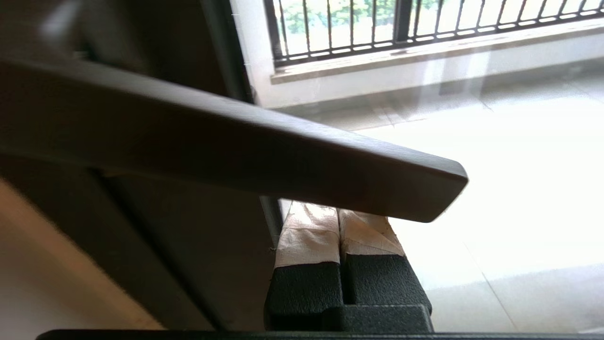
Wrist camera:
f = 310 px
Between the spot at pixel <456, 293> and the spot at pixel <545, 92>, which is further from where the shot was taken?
the spot at pixel <545, 92>
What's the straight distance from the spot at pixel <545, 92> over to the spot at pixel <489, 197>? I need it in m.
1.09 metres
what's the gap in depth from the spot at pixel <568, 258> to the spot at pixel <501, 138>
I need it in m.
0.54 metres
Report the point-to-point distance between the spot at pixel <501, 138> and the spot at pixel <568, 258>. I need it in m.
0.79 metres
